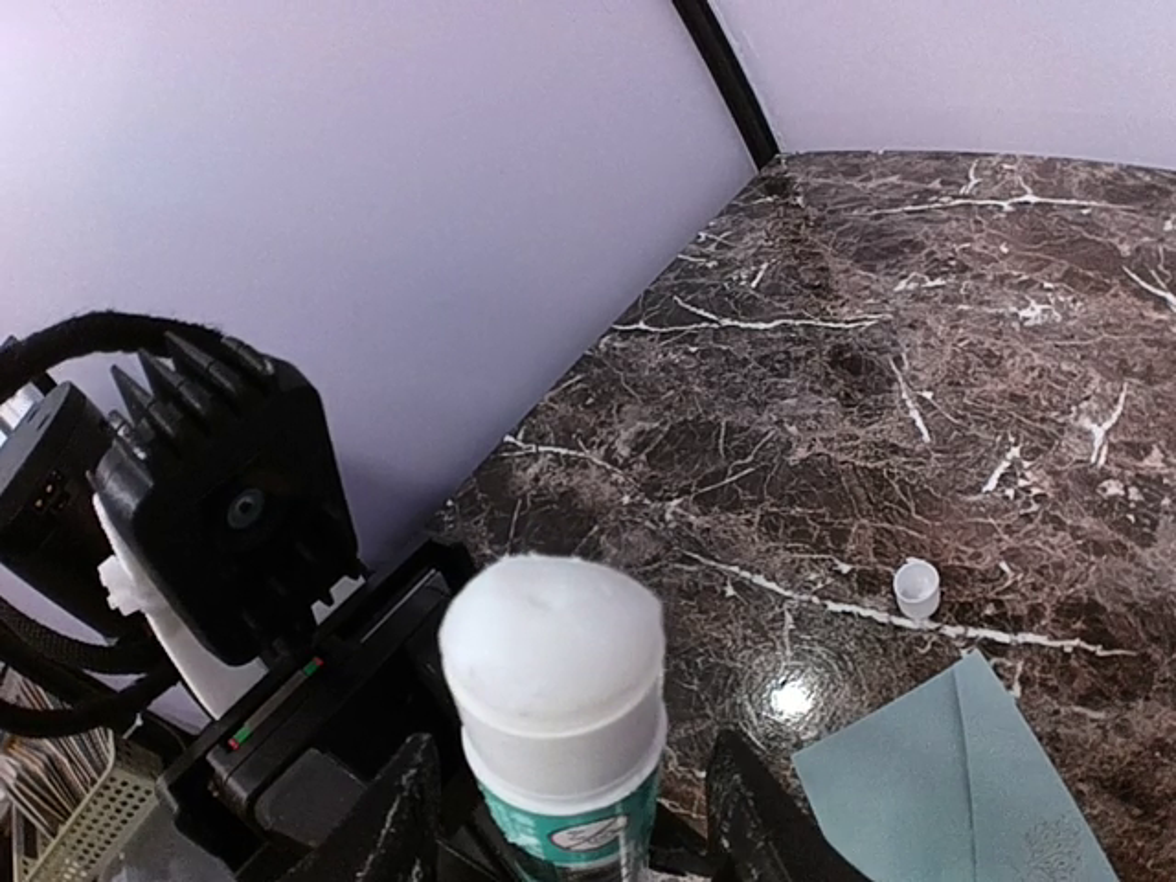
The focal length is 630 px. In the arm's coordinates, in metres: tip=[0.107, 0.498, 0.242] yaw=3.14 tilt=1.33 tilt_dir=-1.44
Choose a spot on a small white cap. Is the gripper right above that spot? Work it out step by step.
Small white cap: at (915, 587)
Going straight down, the gripper lands: below the picture
Error right in the picture ≈ 0.083 m
Error up in the picture ≈ 0.128 m
Picture right, in the arm's axes = (cos(yaw), sin(yaw)) = (cos(3.14), sin(3.14)) = (-1.000, 0.002)
Picture up, in the arm's axes = (-sin(yaw), cos(yaw)) = (-0.002, -1.000)
Move = error right · picture right + error up · picture up = 0.083 · (-1.000, 0.002) + 0.128 · (-0.002, -1.000) = (-0.083, -0.128) m
New position = tip + move = (0.107, 0.498) + (-0.083, -0.128) = (0.024, 0.370) m
Length of the move = √((-0.083)² + (-0.128)²) = 0.153 m
Lined up (within 0.02 m)? 0.153 ≥ 0.02, so no
